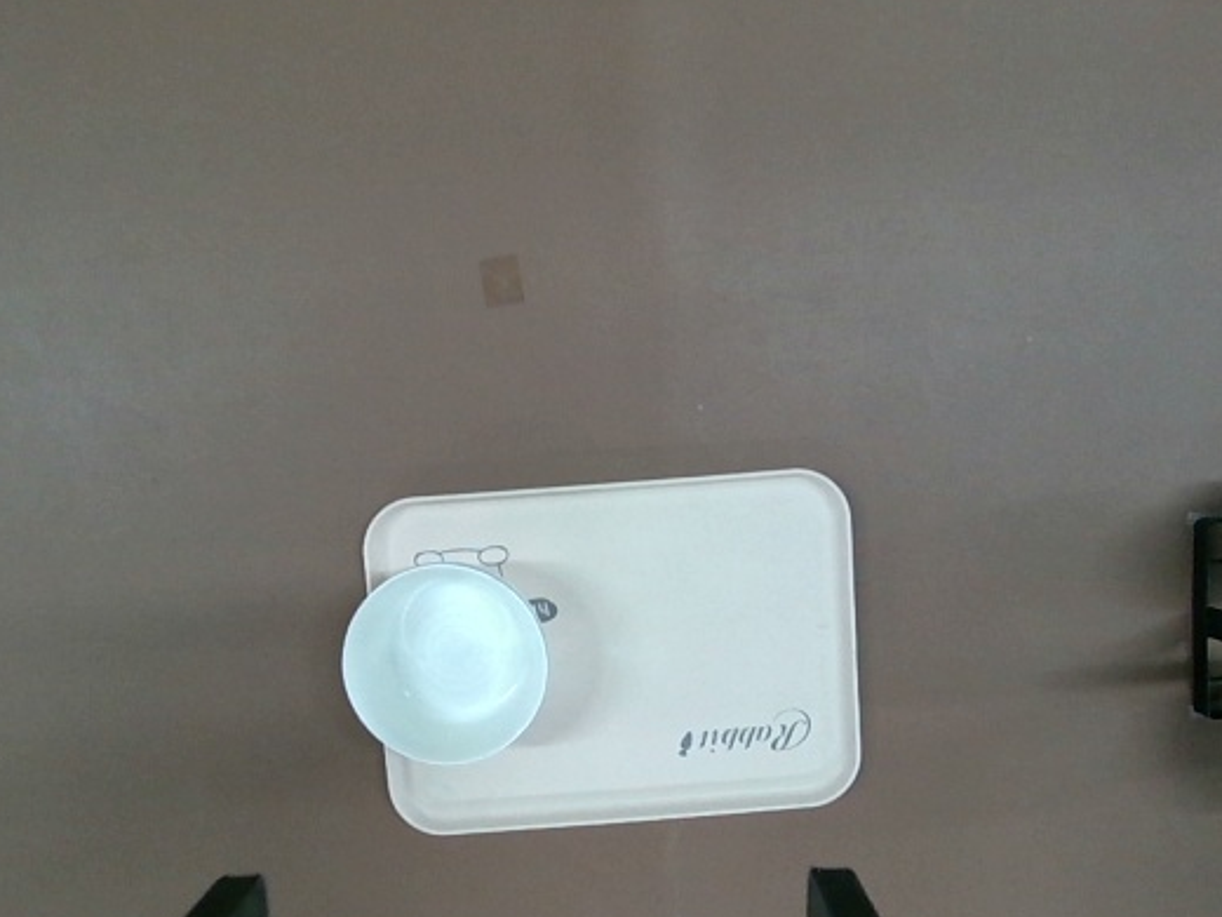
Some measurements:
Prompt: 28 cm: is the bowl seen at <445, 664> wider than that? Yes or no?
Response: no

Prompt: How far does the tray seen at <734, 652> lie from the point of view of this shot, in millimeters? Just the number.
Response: 586

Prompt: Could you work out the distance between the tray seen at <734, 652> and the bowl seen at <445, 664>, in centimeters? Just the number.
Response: 18.4

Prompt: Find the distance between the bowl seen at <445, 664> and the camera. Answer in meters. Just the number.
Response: 0.570

